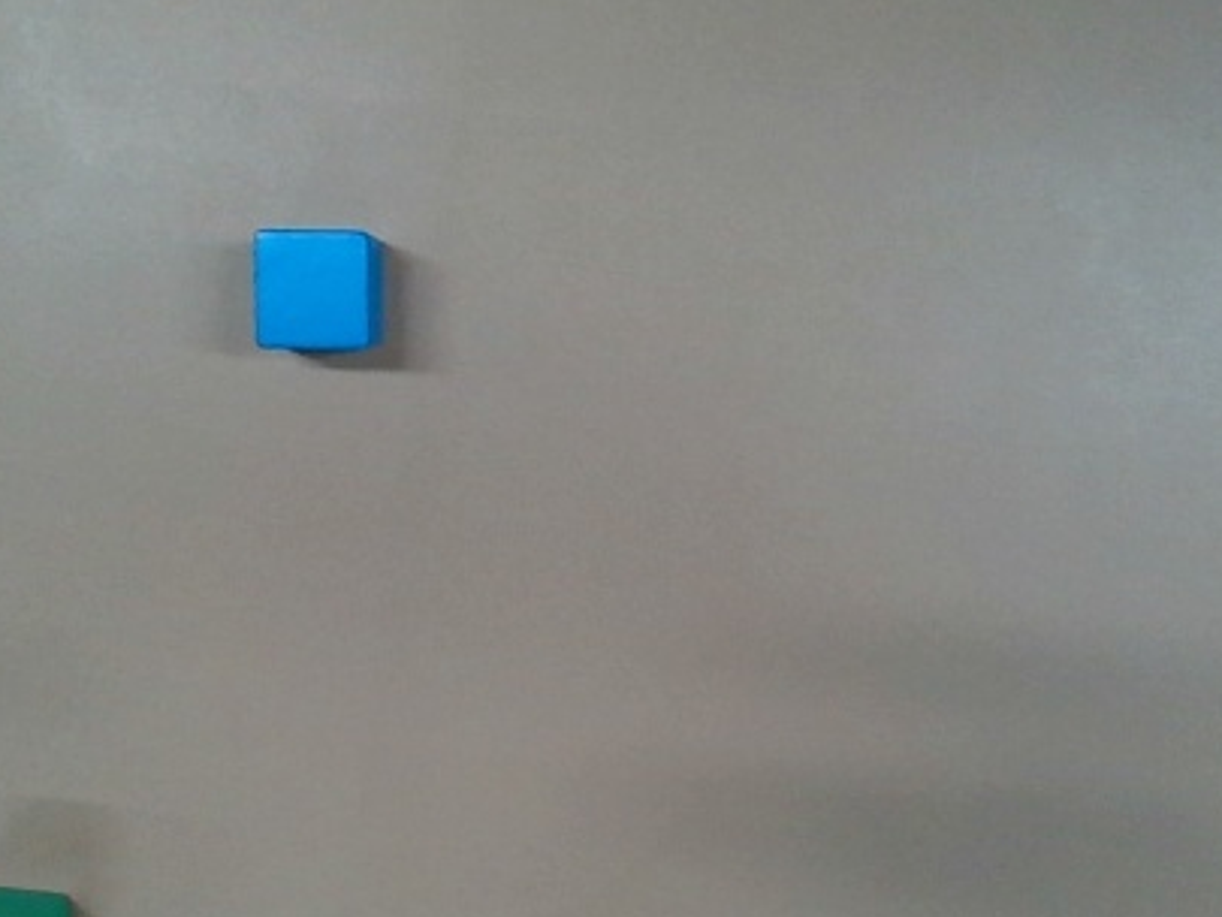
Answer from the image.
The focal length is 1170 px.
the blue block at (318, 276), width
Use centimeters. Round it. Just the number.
5
